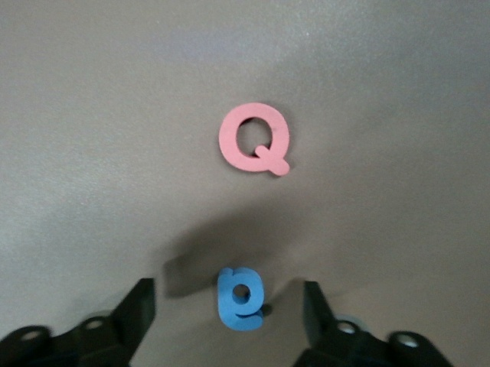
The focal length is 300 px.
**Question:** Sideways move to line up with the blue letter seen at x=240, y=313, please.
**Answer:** 0.3 inches to the right

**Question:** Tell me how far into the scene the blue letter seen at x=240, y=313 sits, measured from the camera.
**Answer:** 6.1 inches

